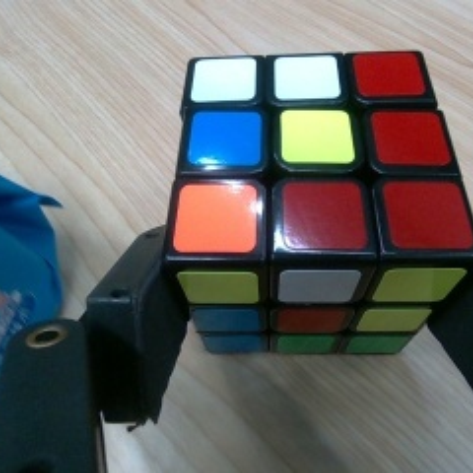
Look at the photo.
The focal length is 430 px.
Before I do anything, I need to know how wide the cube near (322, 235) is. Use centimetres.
1.7 cm or so.

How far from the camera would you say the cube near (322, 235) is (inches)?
Somewhere near 2.7 in.

